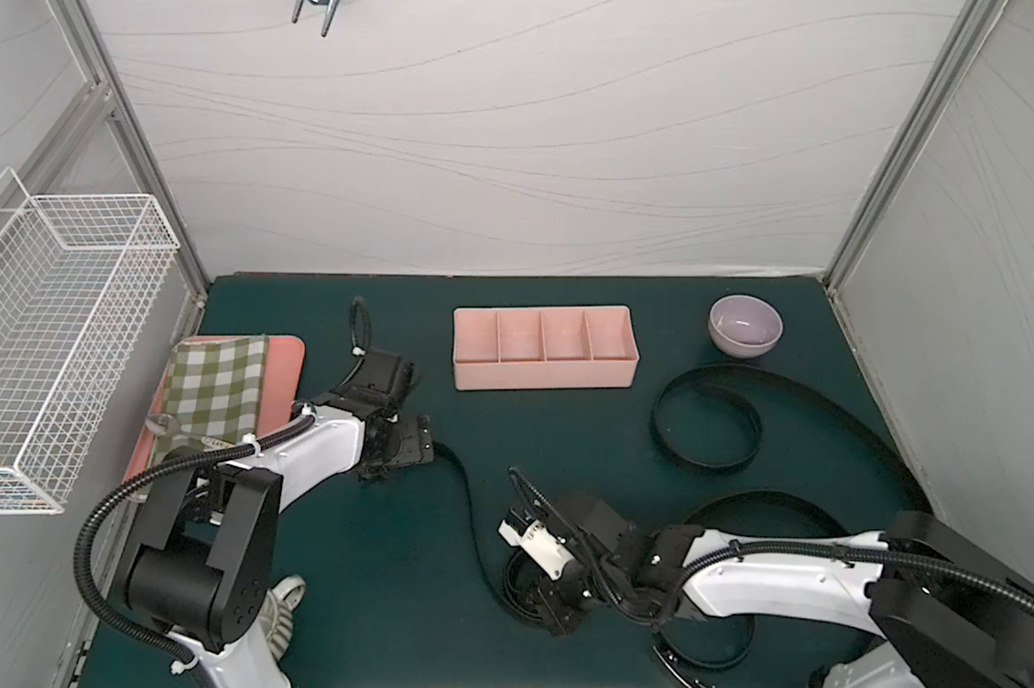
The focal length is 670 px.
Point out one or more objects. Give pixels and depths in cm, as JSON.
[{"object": "purple small bowl", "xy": [748, 325], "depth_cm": 113.5}]
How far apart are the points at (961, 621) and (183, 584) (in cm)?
53.7
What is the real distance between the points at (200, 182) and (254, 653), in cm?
79.3
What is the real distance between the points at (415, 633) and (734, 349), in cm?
65.0
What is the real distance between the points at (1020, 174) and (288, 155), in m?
1.005
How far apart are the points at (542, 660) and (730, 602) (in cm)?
31.8
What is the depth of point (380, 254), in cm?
121.1
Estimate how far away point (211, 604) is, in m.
0.473
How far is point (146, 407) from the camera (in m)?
1.046
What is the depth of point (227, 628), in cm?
47.2
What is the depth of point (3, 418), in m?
0.673
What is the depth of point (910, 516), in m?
0.495
